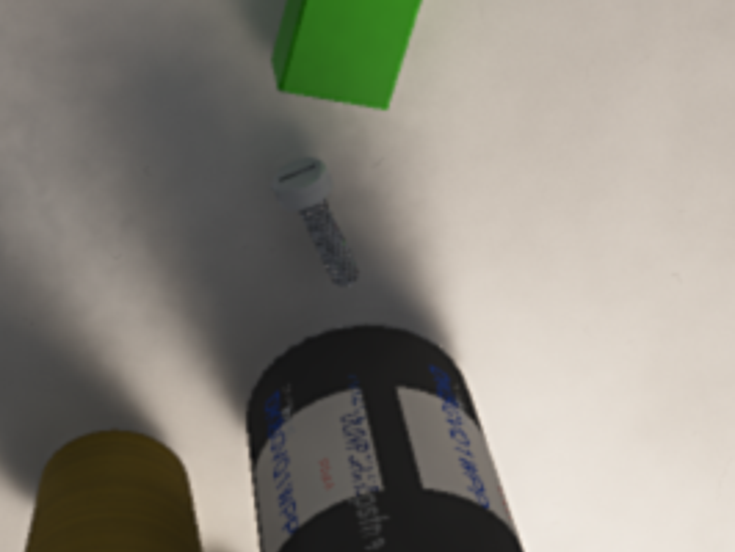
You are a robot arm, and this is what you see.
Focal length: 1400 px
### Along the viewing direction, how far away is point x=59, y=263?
Close to 38 cm.

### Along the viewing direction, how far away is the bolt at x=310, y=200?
Close to 37 cm.

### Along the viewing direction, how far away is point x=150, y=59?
Close to 35 cm.

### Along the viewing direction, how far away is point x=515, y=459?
Close to 44 cm.

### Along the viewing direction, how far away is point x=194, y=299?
Close to 40 cm.

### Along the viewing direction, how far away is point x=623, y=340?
Close to 42 cm.

